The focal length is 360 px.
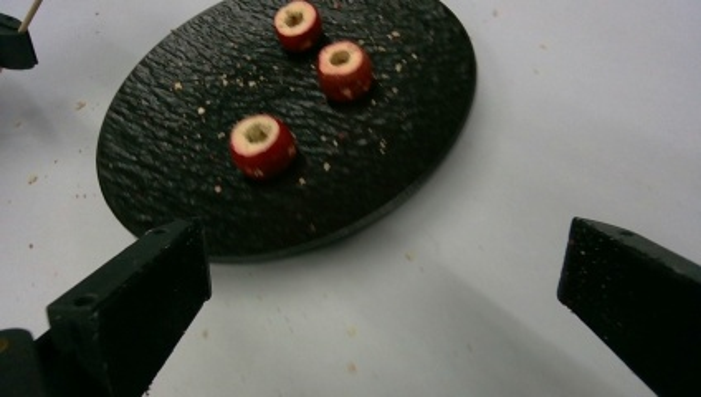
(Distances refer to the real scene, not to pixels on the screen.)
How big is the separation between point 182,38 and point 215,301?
7.11 inches

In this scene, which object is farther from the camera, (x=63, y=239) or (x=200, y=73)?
(x=200, y=73)

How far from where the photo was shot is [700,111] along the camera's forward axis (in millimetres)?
164

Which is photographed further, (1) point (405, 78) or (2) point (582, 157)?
(1) point (405, 78)

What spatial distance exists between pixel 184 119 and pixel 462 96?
0.157 meters

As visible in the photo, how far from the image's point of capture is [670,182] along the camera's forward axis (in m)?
0.149

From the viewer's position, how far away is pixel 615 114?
0.562 ft

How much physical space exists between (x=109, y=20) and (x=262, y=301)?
1.031ft

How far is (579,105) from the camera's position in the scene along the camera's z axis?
0.585 ft

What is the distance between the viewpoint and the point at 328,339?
14.4 cm

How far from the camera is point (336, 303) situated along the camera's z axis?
15.1 cm

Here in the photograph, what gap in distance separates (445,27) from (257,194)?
0.134 m

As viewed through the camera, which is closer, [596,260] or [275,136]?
[596,260]

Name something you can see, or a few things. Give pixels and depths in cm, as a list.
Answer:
- plate (166,166): 19.2 cm

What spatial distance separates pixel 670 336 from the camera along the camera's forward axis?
63 mm

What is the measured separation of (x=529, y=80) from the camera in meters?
0.192

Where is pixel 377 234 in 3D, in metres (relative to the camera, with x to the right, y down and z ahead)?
(0.013, 0.016, 0.164)

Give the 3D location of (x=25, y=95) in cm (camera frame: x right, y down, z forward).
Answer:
(-25.6, -8.1, 28.2)
